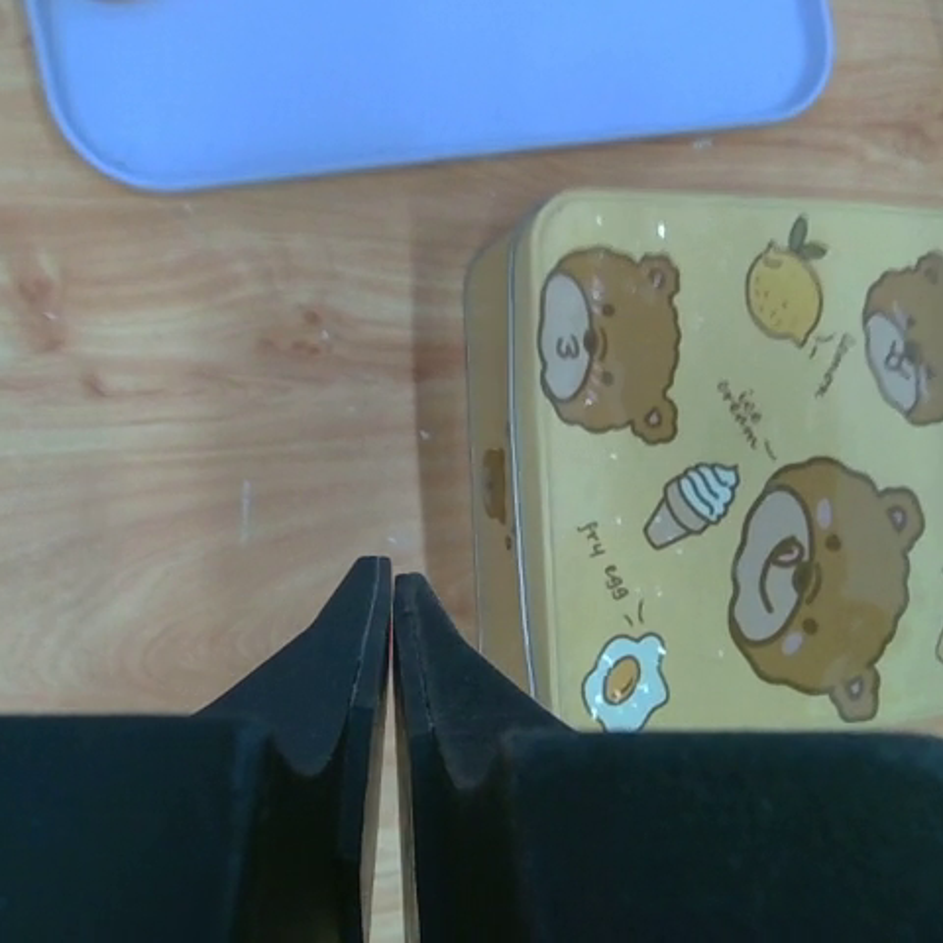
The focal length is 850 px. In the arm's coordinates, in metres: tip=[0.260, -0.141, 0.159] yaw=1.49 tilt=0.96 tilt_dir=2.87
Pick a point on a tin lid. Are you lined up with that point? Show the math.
Tin lid: at (755, 427)
Where the gripper would land if lowered vertically: (277, 557)
Error right in the image ≈ 0.148 m
Error up in the image ≈ 0.046 m
Image right, in the arm's axes = (cos(yaw), sin(yaw)) = (cos(1.49), sin(1.49)) = (0.081, 0.997)
Image up, in the arm's axes = (-sin(yaw), cos(yaw)) = (-0.997, 0.081)
Move = error right · image right + error up · image up = 0.148 · (0.081, 0.997) + 0.046 · (-0.997, 0.081) = (-0.034, 0.151) m
Goal = tip + move = (0.260, -0.141) + (-0.034, 0.151) = (0.226, 0.010) m
Length of the move = √((-0.034)² + 0.151²) = 0.155 m
Lined up (within 0.02 m)? 0.155 ≥ 0.02, so no
